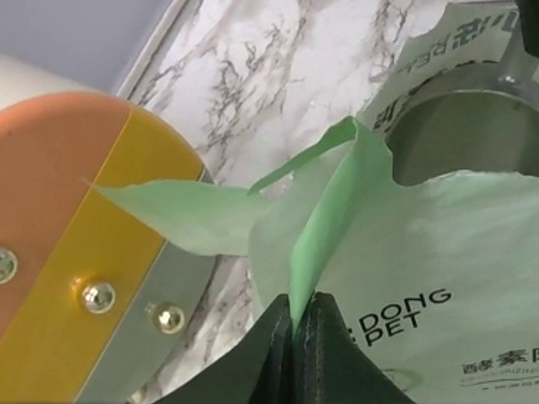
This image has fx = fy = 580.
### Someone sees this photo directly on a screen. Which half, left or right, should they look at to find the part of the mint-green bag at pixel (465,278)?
Right

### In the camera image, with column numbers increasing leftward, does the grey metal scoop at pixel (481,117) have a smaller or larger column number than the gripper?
Smaller

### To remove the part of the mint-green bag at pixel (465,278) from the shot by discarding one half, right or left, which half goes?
Right

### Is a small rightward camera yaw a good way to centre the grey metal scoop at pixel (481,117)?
Yes

